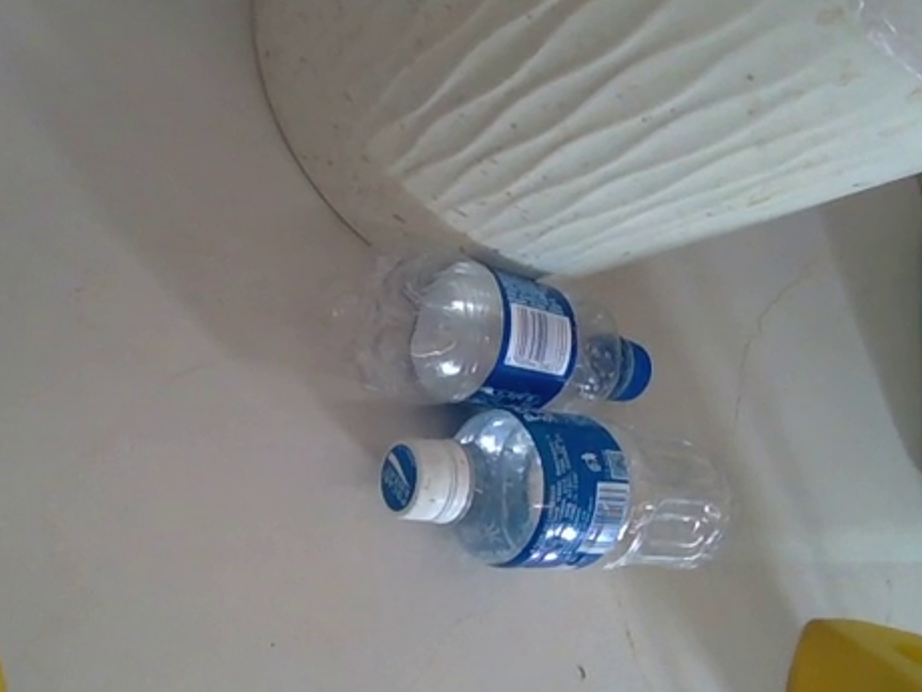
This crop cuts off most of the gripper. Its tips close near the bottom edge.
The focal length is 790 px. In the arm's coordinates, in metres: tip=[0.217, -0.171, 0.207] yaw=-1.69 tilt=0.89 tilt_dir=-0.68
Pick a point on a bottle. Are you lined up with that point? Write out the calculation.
Bottle: pixel (536, 490)
Going straight down, the gripper lands at: (60, 620)
Gap right in the image ≈ 0.149 m
Gap up in the image ≈ 0.043 m
Image right, in the arm's axes = (cos(yaw), sin(yaw)) = (cos(-1.69), sin(-1.69)) = (-0.119, -0.993)
Image up, in the arm's axes = (-sin(yaw), cos(yaw)) = (0.993, -0.119)
Move = gap right × image right + gap up × image up = 0.149 × (-0.119, -0.993) + 0.043 × (0.993, -0.119) = (0.025, -0.153) m
Goal = tip + move = (0.217, -0.171) + (0.025, -0.153) = (0.242, -0.324) m
Distance to move = √(0.025² + (-0.153)²) = 0.155 m
Lined up (within 0.02 m)? 0.155 ≥ 0.02, so no
